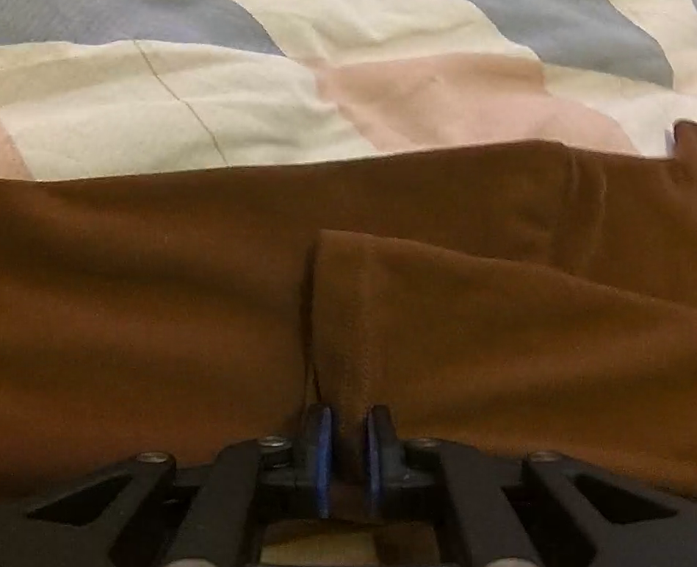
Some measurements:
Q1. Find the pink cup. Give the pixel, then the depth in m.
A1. not visible

Q2. Check whether the camera can see a brown garment. Answer yes or no.
A2. yes

Q3. How far off is the spot at (220, 549) from whoever took this picture in m? Digits only.
A3. 0.06

Q4. How far off is the checked bedspread seen at (232, 35) from whoever took this picture in m? Digits only.
A4. 0.21

